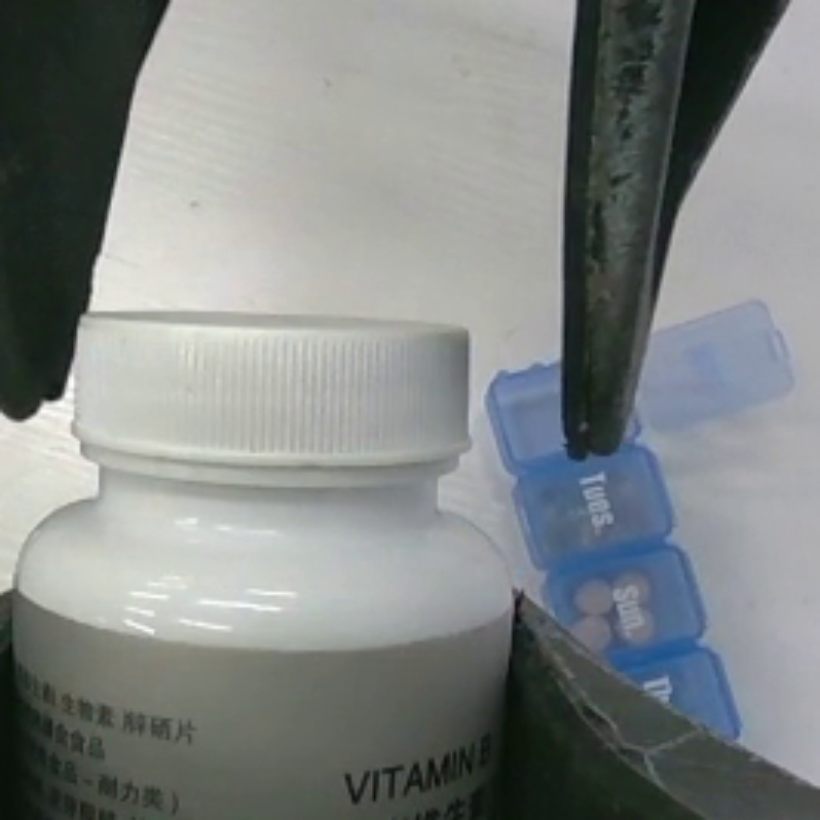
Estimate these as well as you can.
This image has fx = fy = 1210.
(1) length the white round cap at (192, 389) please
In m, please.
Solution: 0.036
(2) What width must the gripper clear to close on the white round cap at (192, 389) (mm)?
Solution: 13
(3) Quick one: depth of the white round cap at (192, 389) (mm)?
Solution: 101
